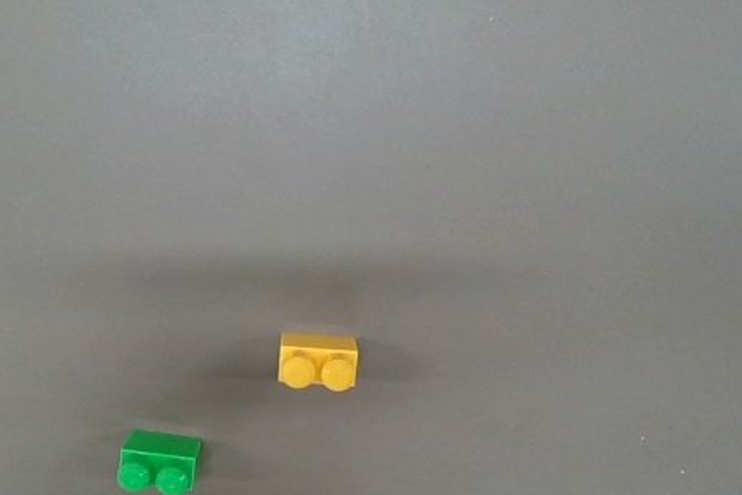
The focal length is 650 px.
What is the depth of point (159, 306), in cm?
54.7
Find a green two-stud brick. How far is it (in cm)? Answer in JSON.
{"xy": [164, 460], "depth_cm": 53.7}
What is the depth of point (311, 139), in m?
0.514
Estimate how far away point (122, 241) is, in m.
0.533
